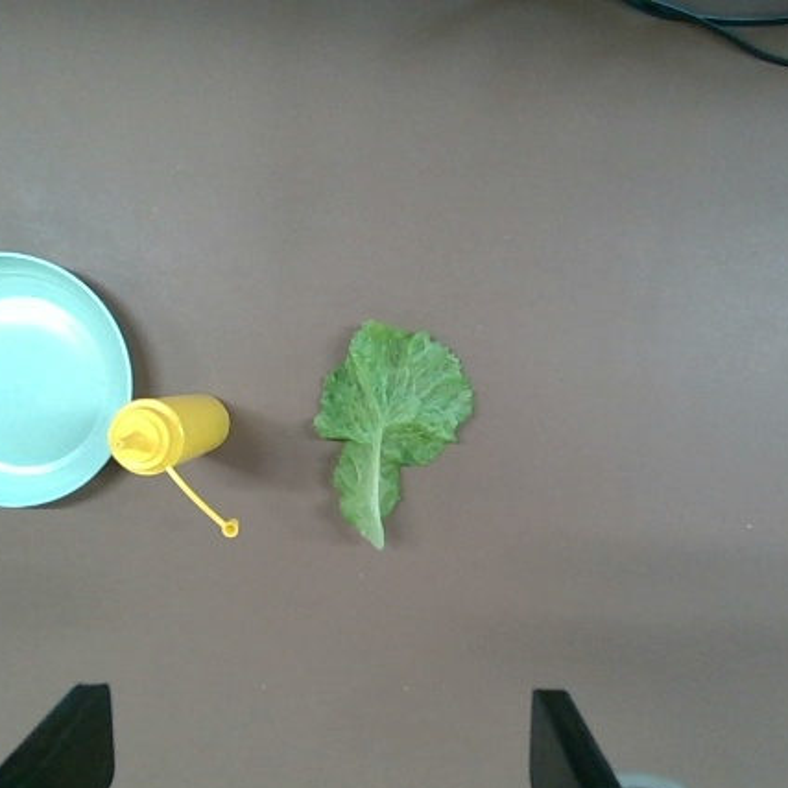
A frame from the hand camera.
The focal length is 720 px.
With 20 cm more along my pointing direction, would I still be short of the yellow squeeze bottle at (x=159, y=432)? Yes.
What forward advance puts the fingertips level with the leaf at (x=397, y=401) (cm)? Approximately 40.0 cm.
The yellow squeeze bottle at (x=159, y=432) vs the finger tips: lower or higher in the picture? In the picture, the yellow squeeze bottle at (x=159, y=432) appears higher than the finger tips.
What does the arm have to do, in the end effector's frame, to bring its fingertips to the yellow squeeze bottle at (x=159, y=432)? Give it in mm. Shift 116 mm left, 37 mm up and 272 mm forward.
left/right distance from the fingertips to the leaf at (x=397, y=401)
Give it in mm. Probably 32 mm right.
